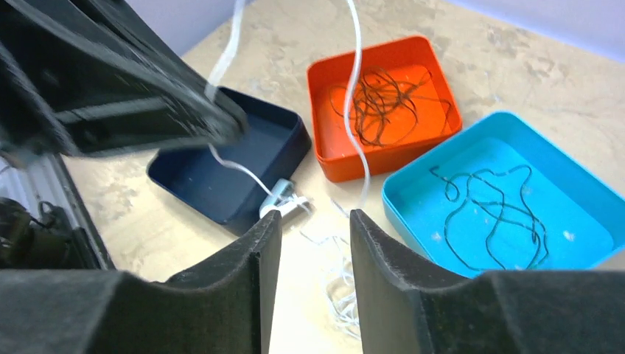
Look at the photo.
[request] Estimate the distance between the camera and the teal tray seen at x=486, y=147. I need it in centimeters. Just the number.
[reply] 41.5
[request] please estimate depth for the white plug seen at x=280, y=196
I need it in centimeters. Just the number.
[reply] 43.6
[request] Say which is more distant from the camera: the point at x=294, y=42 or the orange tray seen at x=373, y=163.
[reply] point at x=294, y=42
[request] Check: the point at x=553, y=198 nearer than 50cm to camera? Write 1 for yes and 0 for no.
[reply] 1
[request] Could you estimate how far the point at x=398, y=175 is from the camera in centimeters? Just the number.
[reply] 37.3
[request] Tell me if the point at x=585, y=256 is beyond 20cm from the camera. Write 1 for yes and 0 for no.
[reply] 1
